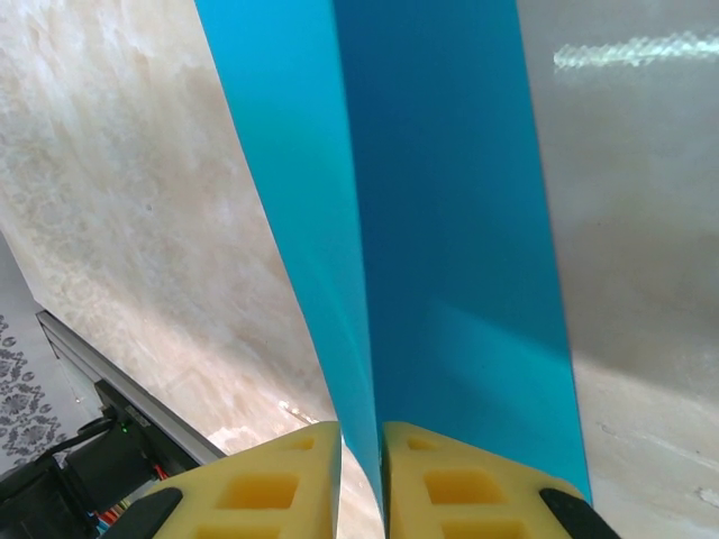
farther from camera (the paper at (449,225) vs the rail at (136,386)):
rail
farther from camera (the spot at pixel (198,204) vs the spot at pixel (517,264)):
spot at pixel (198,204)
farther from camera (the spot at pixel (442,56) vs the spot at pixel (45,439)):
spot at pixel (45,439)
